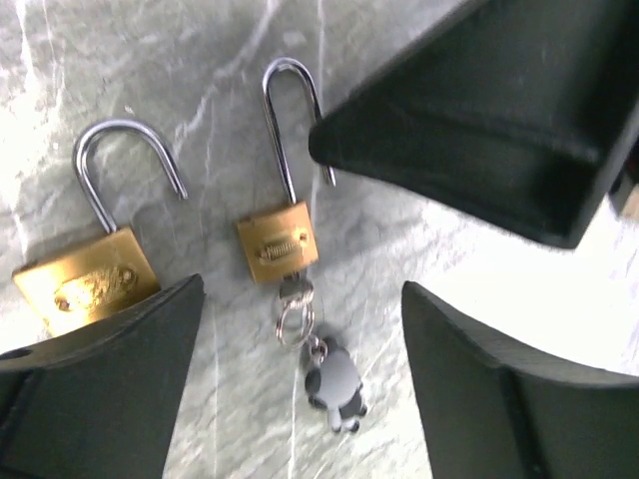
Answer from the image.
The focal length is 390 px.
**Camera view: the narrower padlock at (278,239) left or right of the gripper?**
Left

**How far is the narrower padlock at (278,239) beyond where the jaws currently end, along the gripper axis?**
Around 18 millimeters

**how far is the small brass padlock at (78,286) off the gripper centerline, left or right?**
Left 73 millimeters

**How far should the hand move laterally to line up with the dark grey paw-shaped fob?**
Right 13 millimeters

